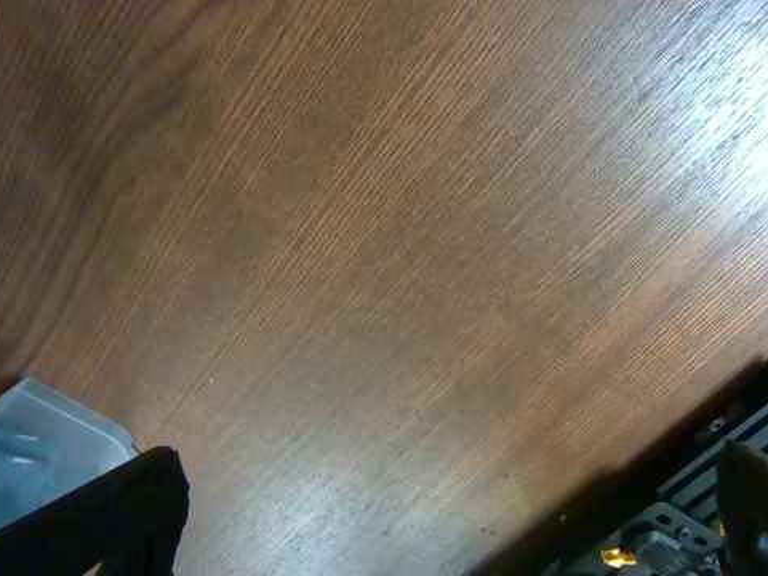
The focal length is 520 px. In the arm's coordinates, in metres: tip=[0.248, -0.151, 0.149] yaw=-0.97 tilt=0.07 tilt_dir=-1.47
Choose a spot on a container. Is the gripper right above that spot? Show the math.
Container: at (7, 432)
Where the gripper would land: (414, 205)
Offset right in the picture ≈ -0.221 m
Offset up in the picture ≈ -0.123 m
Picture right, in the arm's axes = (cos(yaw), sin(yaw)) = (cos(-0.97), sin(-0.97)) = (0.565, -0.825)
Picture up, in the arm's axes = (-sin(yaw), cos(yaw)) = (0.825, 0.565)
Move = offset right * picture right + offset up * picture up = -0.221 * (0.565, -0.825) + (-0.123) * (0.825, 0.565) = (-0.226, 0.113) m
Goal = tip + move = (0.248, -0.151) + (-0.226, 0.113) = (0.022, -0.038) m
Distance to move = sqrt((-0.226)^2 + 0.113^2) = 0.253 m
Lined up (within 0.02 m)? 0.253 >= 0.02, so no
